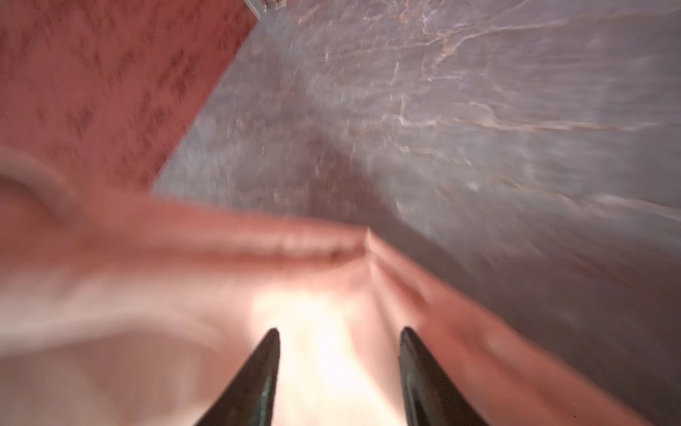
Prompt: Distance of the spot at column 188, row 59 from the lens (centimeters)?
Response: Approx. 43.2cm.

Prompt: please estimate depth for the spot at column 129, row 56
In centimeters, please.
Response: Approx. 37.9cm.

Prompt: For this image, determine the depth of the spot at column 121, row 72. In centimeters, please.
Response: Approx. 37.8cm.

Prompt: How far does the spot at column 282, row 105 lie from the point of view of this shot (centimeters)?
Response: Approx. 28.9cm.

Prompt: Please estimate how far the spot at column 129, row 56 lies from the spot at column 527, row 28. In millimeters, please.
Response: Approx. 519mm.

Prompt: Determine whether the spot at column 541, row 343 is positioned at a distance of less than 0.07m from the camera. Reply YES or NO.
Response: NO.

